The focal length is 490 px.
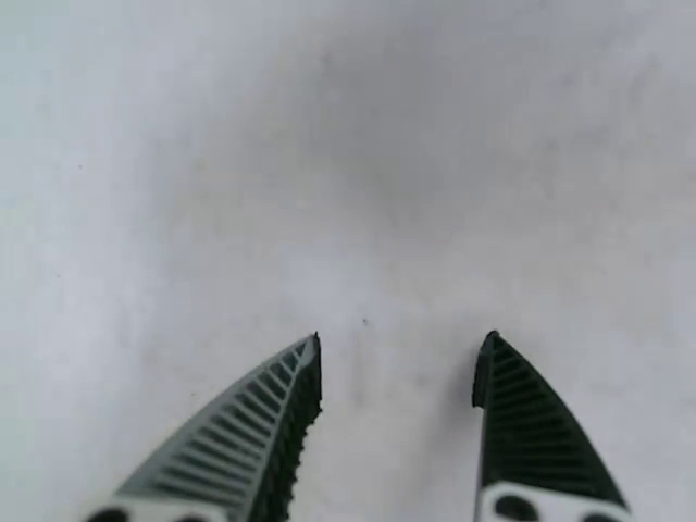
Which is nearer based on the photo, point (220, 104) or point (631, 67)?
point (631, 67)

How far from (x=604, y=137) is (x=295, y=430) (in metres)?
0.110

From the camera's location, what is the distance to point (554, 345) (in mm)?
132

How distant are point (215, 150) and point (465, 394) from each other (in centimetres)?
11.8

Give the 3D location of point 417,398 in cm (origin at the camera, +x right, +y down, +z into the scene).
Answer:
(2.0, 4.0, 14.3)

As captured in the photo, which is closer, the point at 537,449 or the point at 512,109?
the point at 537,449

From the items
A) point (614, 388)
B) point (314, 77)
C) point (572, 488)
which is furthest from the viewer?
point (314, 77)

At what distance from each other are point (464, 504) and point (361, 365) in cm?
4.7

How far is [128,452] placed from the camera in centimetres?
17.5

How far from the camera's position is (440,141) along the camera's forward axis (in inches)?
5.86

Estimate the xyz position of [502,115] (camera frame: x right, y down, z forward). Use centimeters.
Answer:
(4.5, -4.2, 14.3)

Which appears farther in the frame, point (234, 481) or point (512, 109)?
point (512, 109)

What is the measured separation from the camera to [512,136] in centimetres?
14.2

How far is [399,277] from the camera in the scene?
0.149 meters

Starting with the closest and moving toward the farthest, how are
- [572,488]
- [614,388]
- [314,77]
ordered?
[572,488] < [614,388] < [314,77]

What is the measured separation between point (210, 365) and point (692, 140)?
15.7 cm

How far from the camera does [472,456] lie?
136 millimetres

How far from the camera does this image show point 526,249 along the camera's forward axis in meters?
0.137

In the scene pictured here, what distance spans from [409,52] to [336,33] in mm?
27

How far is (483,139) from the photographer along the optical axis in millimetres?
144

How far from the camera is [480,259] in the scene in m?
0.141

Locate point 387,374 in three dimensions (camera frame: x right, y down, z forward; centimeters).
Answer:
(1.2, 3.4, 14.7)

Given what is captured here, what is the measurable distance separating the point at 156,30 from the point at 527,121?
5.67 inches
